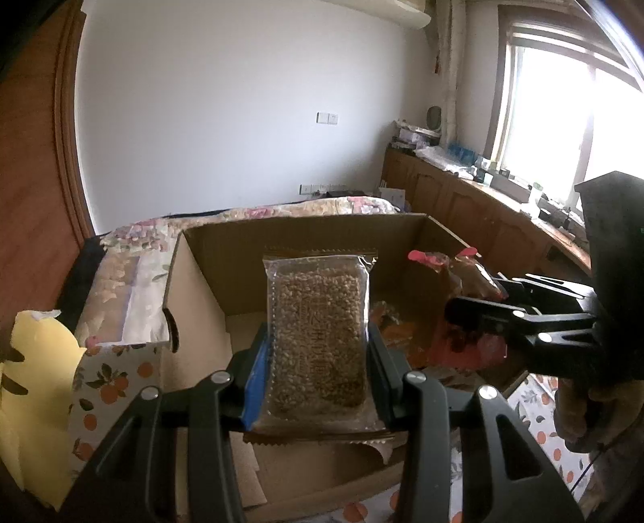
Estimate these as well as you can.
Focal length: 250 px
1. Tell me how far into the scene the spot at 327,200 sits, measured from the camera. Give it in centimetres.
122 cm
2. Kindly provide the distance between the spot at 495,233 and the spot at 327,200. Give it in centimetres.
99 cm
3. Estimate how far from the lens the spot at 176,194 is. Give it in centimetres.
156 cm
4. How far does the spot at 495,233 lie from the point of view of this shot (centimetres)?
116 cm
